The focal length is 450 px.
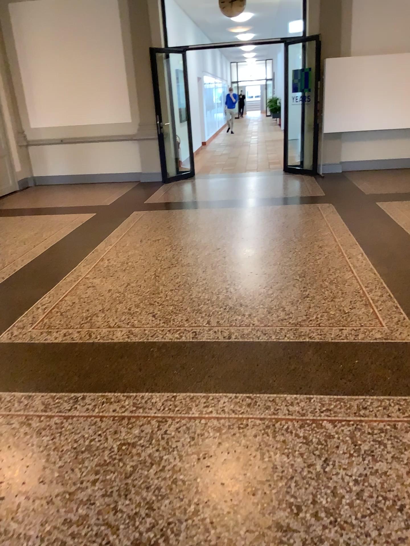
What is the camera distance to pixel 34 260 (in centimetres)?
462

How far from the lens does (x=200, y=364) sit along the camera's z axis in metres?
2.60

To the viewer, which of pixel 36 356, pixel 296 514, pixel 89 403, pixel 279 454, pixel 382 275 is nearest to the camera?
pixel 296 514

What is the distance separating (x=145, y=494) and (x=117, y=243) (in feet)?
11.3

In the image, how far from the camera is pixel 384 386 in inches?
91.0

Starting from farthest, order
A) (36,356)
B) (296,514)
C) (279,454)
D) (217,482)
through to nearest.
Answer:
(36,356) → (279,454) → (217,482) → (296,514)

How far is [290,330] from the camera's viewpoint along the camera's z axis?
2.93 meters

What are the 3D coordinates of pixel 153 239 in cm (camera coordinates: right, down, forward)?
(-55, -31, 498)

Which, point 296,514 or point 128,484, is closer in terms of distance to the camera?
point 296,514

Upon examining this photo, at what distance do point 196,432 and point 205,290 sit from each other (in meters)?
1.65

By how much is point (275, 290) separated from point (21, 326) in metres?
1.90

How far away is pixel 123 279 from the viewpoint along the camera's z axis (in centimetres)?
396

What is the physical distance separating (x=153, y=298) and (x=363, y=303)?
5.09 ft

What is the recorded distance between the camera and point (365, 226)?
15.9 ft

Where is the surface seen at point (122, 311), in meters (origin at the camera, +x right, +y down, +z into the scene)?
(-0.61, 0.33, 3.35)

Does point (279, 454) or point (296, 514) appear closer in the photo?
point (296, 514)

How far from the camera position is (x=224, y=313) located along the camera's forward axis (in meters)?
3.21

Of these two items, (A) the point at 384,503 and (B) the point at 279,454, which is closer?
(A) the point at 384,503

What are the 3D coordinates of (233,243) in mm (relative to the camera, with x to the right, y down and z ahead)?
(295, -246, 4676)

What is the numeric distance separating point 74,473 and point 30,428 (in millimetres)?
414

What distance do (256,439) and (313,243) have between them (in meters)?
2.81

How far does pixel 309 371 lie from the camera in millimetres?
2484

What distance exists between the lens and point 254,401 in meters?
2.27
